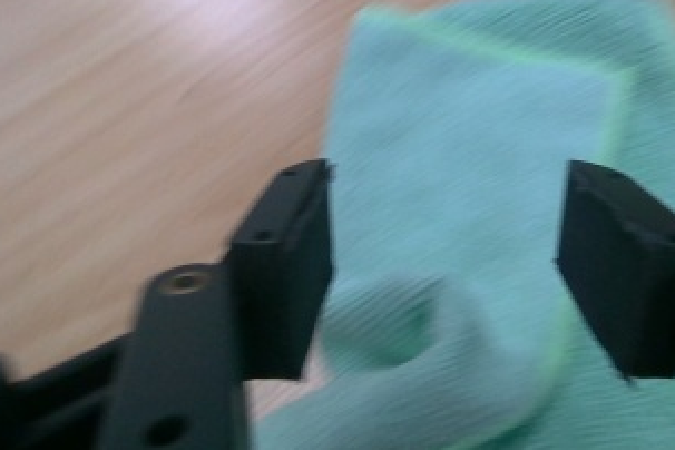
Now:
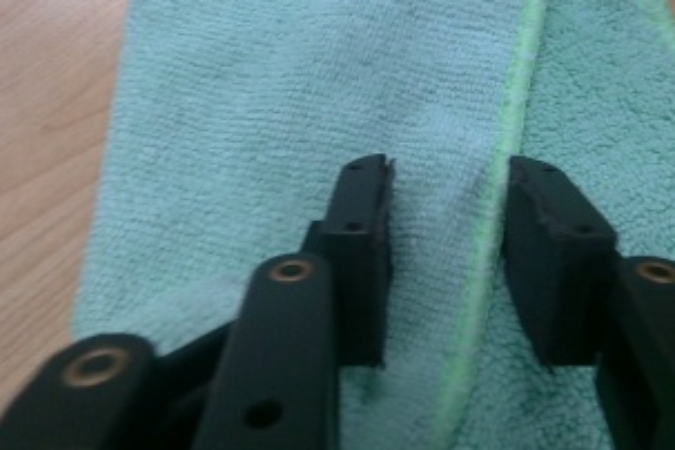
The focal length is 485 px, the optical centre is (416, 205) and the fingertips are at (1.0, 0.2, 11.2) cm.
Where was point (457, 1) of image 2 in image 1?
[561, 105]
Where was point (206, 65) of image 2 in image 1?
[384, 135]
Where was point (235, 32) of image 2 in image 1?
[405, 114]
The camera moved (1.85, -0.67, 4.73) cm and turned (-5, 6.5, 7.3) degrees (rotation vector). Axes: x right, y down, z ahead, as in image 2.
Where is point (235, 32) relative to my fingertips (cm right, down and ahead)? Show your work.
In image 1: (405, 114)
Lens distortion: small
Corrected for the turn = (405, 114) rotated by (5, -6.5, -7.3) degrees = (334, 74)
Disparity in x = 334 - 235 = 99 px
Pixels from centre = 334 - 416 = -82 px
Depth = (focal length * move right - pixels from centre * move ahead) / disparity = (485 * 1.85 - (-82) * 4.73) / 99 = (897.25 - (-387.86)) / 99 = 1285.11 / 99 = 13.0 cm
Right of the camera = (x - centre x) * depth / focal length = (235 - 416) * 13.0 / 485 = -4.9 cm
Down from the camera = (y - centre y) * depth / focal length = (32 - 205) * 13.0 / 485 = -4.6 cm
From the fingertips = (right, down, depth) - fingertips = (-4.9, -4.6, 13.0) - (1.0, 0.2, 11.2) = (-5.9, -4.8, 1.8) cm
Would the fingertips close on that exact spot? no
